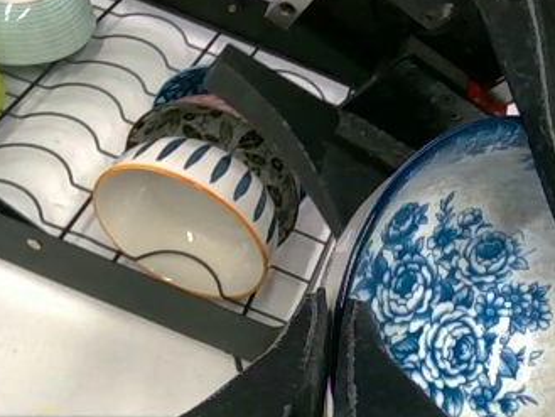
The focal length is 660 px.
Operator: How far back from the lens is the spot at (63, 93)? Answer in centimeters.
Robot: 52.2
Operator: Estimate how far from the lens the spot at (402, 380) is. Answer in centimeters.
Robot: 9.3
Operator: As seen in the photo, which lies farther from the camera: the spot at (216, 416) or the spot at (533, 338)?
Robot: spot at (533, 338)
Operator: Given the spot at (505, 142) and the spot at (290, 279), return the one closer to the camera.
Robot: spot at (505, 142)
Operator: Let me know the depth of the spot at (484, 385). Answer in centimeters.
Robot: 18.4
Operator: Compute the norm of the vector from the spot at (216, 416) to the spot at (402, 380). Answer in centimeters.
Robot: 2.8
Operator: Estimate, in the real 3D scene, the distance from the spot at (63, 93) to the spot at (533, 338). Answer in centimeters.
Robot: 42.6
